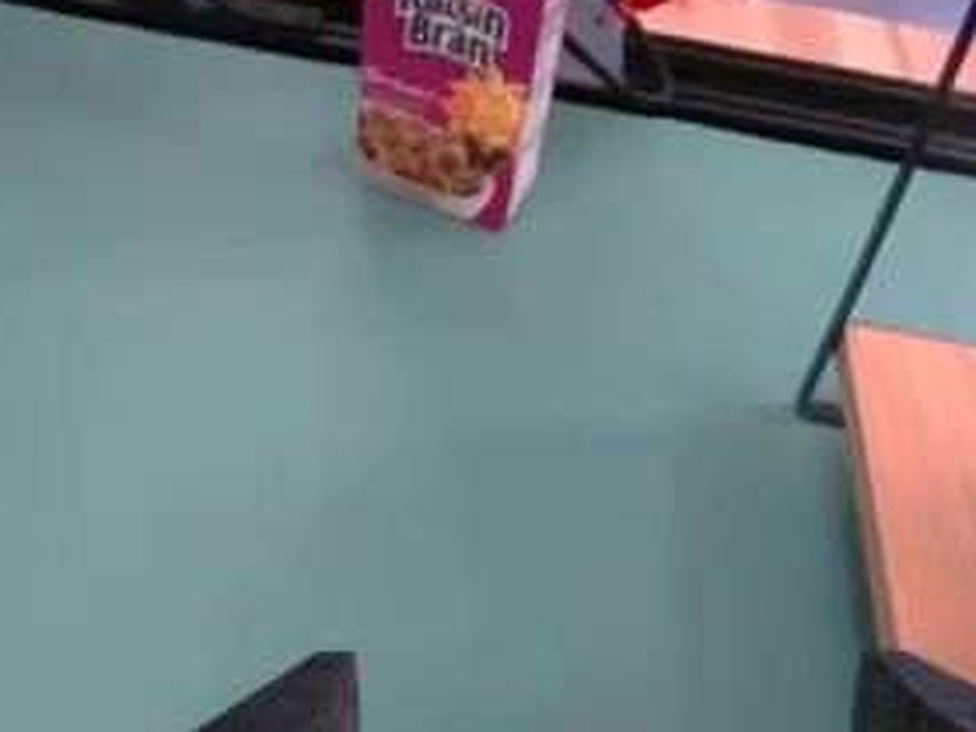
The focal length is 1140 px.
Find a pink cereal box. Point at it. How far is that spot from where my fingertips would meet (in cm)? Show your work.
Where the fingertips would meet: pixel (640, 712), depth: about 10.9 cm
Pink cereal box: pixel (460, 5), depth: about 43.3 cm
Forward = object depth - fingertip depth = 43.3 - 10.9 = 32.4 cm
Right of the fingertips: about -3.7 cm
Down from the fingertips: about -21.4 cm
Total distance = sqrt(forward^2 + right^2 + down^2) = sqrt(32.4^2 + (-3.7)^2 + (-21.4)^2) = 39.0 cm
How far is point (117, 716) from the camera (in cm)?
32.2
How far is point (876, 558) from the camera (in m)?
0.355
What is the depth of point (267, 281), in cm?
45.2
